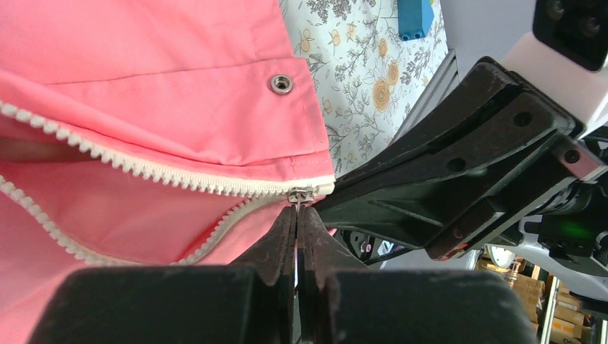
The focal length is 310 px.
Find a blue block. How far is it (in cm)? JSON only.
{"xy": [416, 17], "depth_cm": 37.8}
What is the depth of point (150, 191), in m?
0.149
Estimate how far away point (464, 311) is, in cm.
3.0
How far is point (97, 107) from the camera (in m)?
0.136
